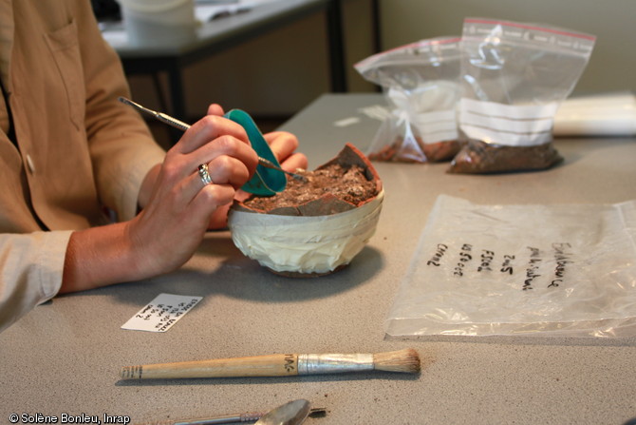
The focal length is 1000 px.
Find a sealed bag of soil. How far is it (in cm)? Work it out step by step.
Pixel: (514, 92)
Opposite edges: (487, 172), (538, 26)
Apparent size = sqrt((538 - 487)^2 + (172 - 26)^2) = 155 px
Physical size ≈ 16.1 cm
Depth = focal length * physical size / apparent size = 1000 * 16.1 / 155 = 103.9 cm
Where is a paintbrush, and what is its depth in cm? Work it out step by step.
Pixel: (279, 366)
Opposite edges: (120, 372), (419, 360)
Apparent size = sqrt((419 - 120)^2 + (372 - 360)^2) = 299 px
Physical size ≈ 20.6 cm
Depth = focal length * physical size / apparent size = 1000 * 20.6 / 299 = 68.9 cm
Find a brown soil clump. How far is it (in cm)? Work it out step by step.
Pixel: (324, 189)
Opposite edges: (236, 208), (375, 172)
Apparent size = sqrt((375 - 236)^2 + (208 - 172)^2) = 144 px
Physical size ≈ 11.8 cm
Depth = focal length * physical size / apparent size = 1000 * 11.8 / 144 = 81.9 cm
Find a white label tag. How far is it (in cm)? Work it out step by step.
Pixel: (507, 122)
Opposite edges: (459, 119), (551, 125)
Apparent size = sqrt((551 - 459)^2 + (125 - 119)^2) = 92 px
Physical size ≈ 9.5 cm
Depth = focal length * physical size / apparent size = 1000 * 9.5 / 92 = 103.3 cm
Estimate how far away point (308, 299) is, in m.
0.787
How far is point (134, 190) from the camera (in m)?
0.968
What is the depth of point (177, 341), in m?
0.742
